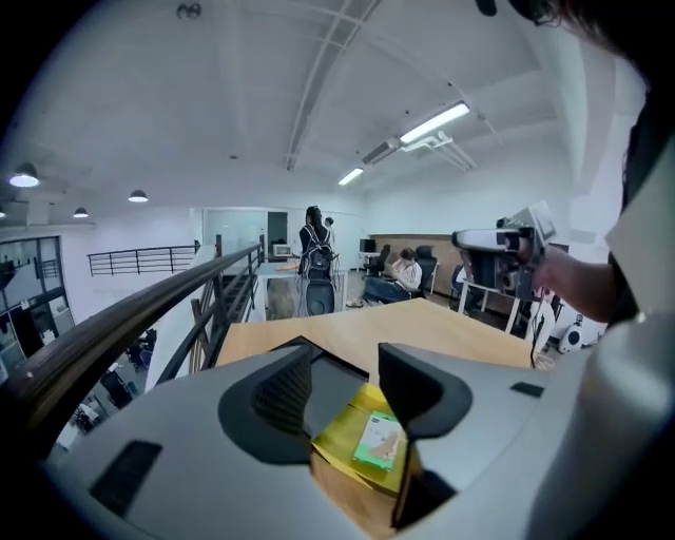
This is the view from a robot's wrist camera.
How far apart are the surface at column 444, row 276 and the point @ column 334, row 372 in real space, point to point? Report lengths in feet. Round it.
The surface at column 444, row 276 and the point @ column 334, row 372 are 13 ft apart.

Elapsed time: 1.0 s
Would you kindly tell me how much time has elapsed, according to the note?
The elapsed time is 1.0 s.

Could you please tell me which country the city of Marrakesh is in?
Marrakesh is in Morocco.

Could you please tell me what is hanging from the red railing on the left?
The railing on the left is actually dark brown and black rather than red, and nothing is plainly seen hanging from it.

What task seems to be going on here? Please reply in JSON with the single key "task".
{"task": "using a gripper to handle a small green and white packet in or near a yellow container"}

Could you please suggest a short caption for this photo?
Gripper over a table in a loft office

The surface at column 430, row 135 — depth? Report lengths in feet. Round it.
The surface at column 430, row 135 appears at a camera distance of 6 ft.

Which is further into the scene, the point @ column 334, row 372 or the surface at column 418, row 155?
Of the point @ column 334, row 372 and the surface at column 418, row 155, the more distant from the viewpoint is the surface at column 418, row 155.

